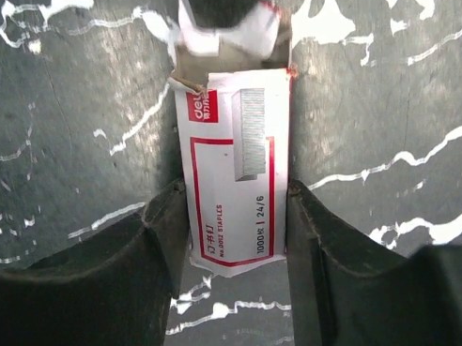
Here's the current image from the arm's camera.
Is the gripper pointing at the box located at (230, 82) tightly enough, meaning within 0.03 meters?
Nope

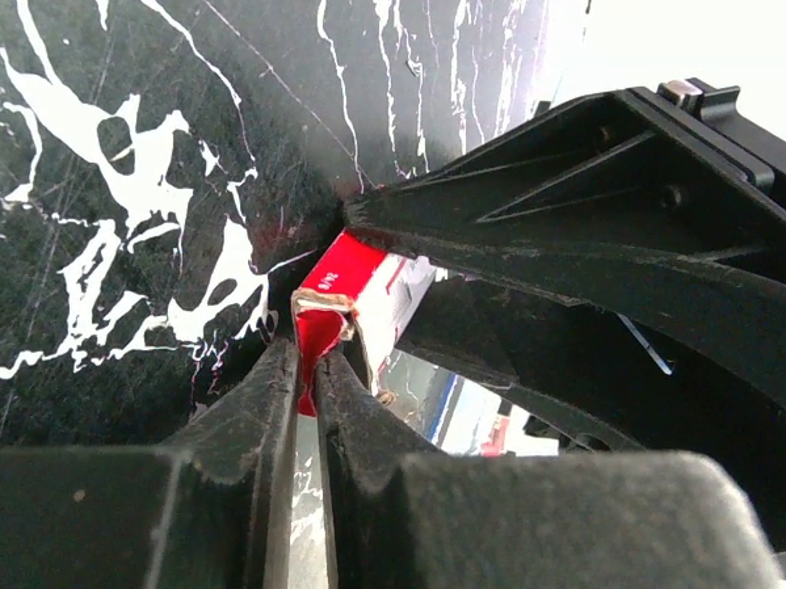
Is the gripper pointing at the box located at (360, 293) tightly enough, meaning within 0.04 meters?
Yep

